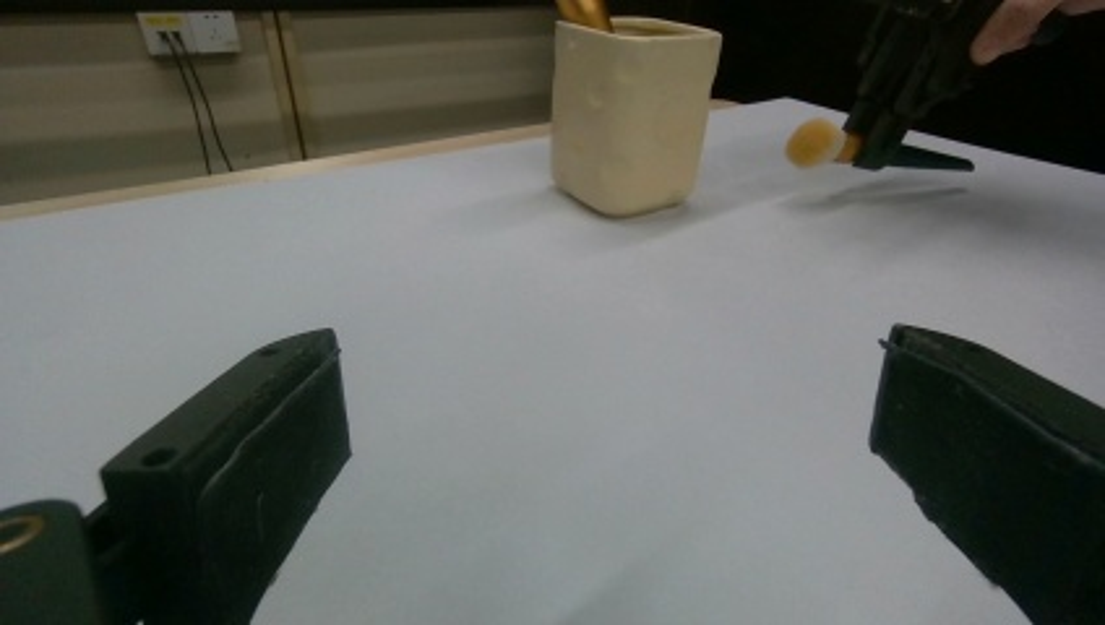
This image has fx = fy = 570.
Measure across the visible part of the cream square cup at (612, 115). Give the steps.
Physical span ≈ 9.5 cm
Opposite edges: (554, 113), (705, 120)
Span in the image = √((705 − 554)² + (120 − 113)²) = 151 px
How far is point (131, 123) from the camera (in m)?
1.161
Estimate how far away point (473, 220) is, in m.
0.358
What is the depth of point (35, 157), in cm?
109.4
